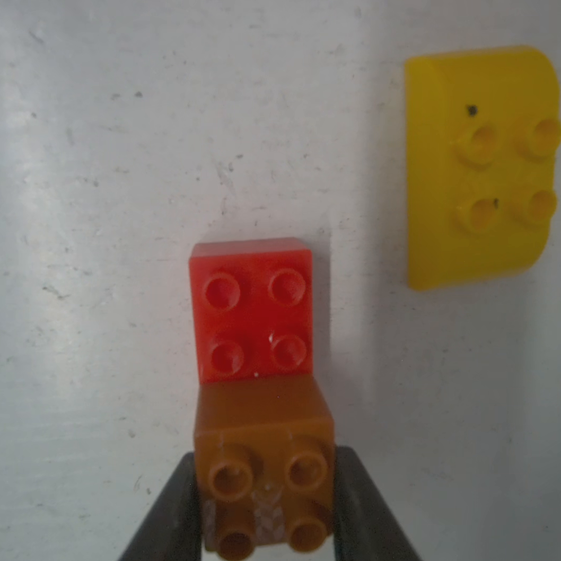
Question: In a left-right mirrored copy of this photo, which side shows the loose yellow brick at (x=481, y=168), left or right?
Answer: Left

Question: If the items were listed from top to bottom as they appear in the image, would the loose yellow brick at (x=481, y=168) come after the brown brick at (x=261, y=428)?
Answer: No

